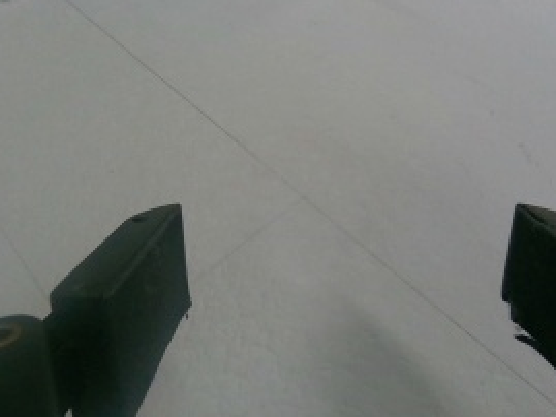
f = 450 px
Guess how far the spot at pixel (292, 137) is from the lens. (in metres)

From the lens, the spot at pixel (292, 137) is about 0.198 m away.

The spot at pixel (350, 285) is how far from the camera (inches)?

The spot at pixel (350, 285) appears at a camera distance of 6.1 in.

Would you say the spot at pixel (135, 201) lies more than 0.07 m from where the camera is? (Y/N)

Y.

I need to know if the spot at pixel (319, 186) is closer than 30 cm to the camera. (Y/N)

Y.

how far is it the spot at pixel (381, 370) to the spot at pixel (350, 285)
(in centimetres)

The straight-line distance between the spot at pixel (381, 370) and the spot at pixel (350, 285) is 3.0 cm.

